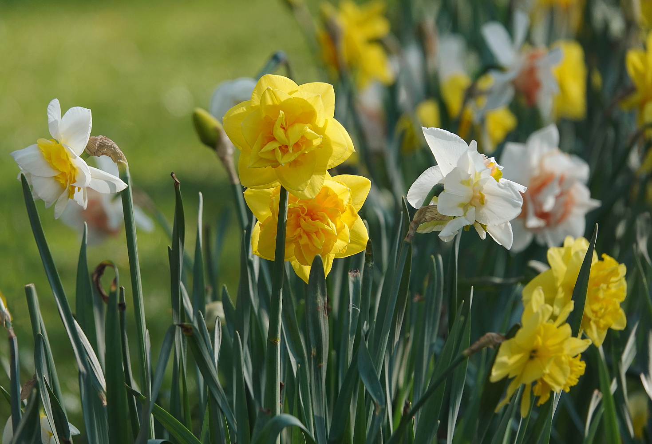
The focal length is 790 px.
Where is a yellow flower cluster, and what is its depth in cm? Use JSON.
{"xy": [301, 168], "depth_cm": 44.7}
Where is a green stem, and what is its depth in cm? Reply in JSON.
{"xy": [136, 277], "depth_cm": 51.4}
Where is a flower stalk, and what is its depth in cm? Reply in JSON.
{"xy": [276, 315], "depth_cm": 48.0}
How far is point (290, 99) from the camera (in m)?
0.448
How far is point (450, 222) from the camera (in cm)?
47.8
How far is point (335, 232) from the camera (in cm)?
46.3
